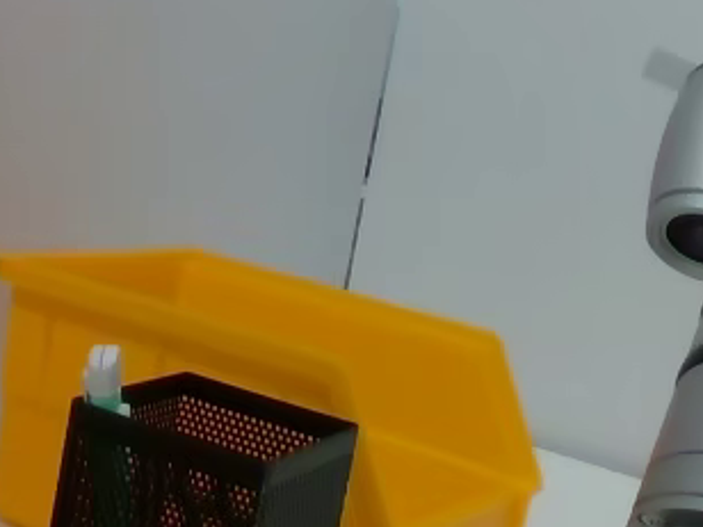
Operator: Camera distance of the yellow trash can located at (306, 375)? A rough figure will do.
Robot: Somewhere near 52 centimetres.
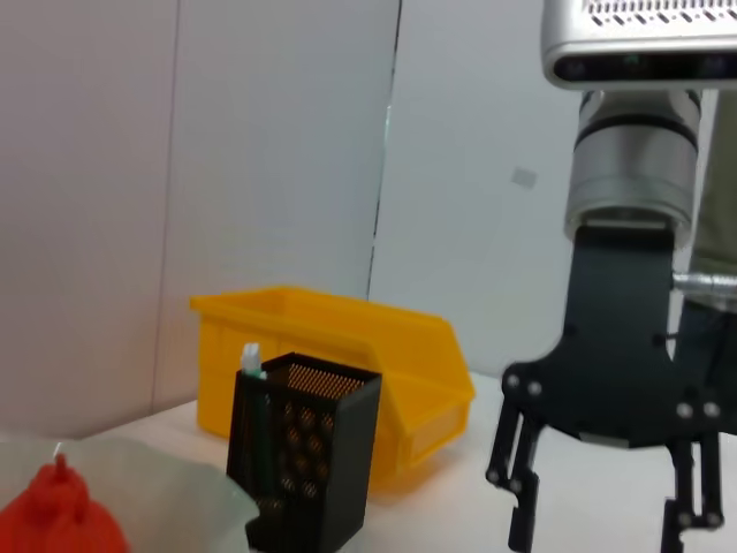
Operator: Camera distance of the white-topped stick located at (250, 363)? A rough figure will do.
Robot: Somewhere near 43 centimetres.
